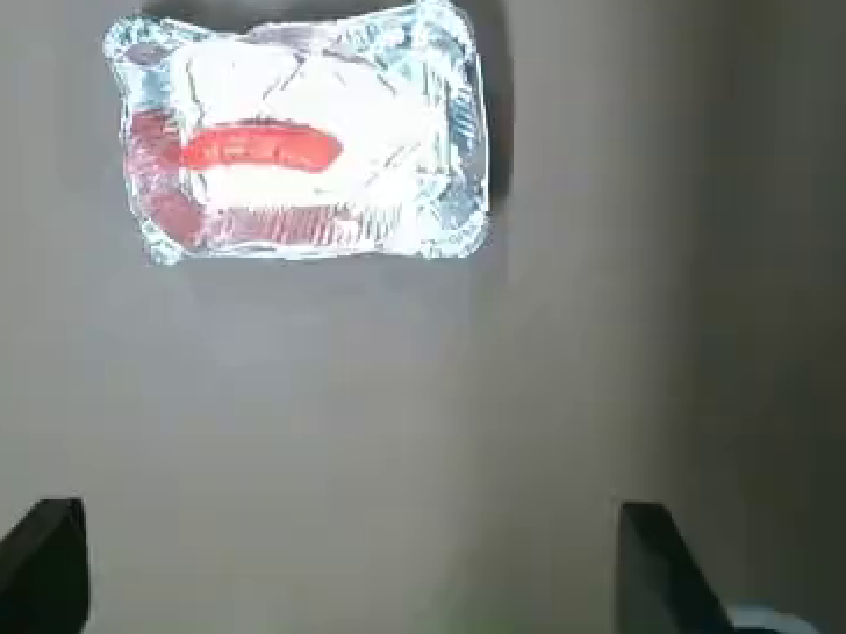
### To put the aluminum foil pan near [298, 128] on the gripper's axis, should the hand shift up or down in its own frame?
up

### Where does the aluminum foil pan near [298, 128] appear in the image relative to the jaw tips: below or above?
above

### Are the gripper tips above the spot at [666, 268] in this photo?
no

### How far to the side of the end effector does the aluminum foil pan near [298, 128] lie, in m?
0.067 m to the left

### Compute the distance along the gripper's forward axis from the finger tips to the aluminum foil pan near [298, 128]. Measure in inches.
~16.8 in

